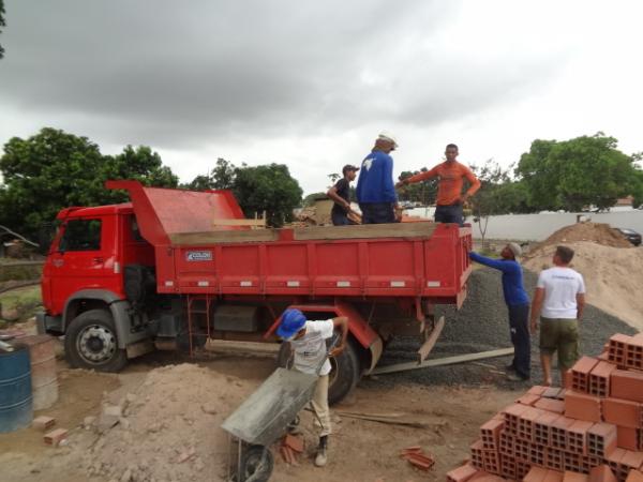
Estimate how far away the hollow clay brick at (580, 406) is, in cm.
313.7
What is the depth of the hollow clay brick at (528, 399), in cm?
357.8
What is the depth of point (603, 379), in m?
3.174
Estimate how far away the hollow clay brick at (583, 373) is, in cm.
329.1
